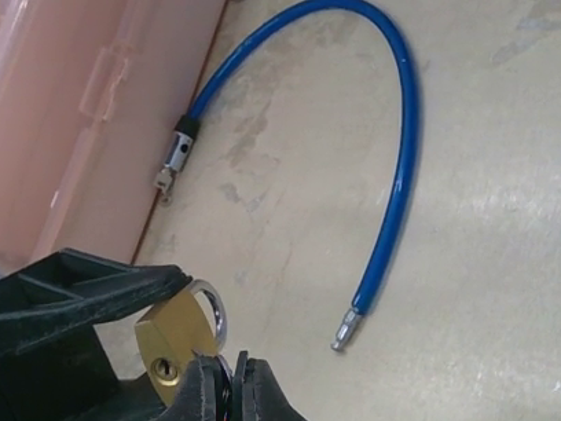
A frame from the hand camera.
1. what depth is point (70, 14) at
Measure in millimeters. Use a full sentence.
Relative to the camera, point (70, 14) sits at a depth of 573 mm.
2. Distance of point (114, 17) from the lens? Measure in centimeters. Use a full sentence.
Point (114, 17) lies at roughly 60.0 cm from the camera.
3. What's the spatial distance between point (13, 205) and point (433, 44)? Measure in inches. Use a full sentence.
The distance of point (13, 205) from point (433, 44) is about 15.8 in.
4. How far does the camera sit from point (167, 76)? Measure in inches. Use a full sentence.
From where the picture was taken, point (167, 76) is about 25.5 in away.
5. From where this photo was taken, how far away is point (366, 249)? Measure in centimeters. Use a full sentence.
The distance between the lens and point (366, 249) is 45.4 cm.
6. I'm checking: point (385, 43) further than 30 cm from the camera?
yes
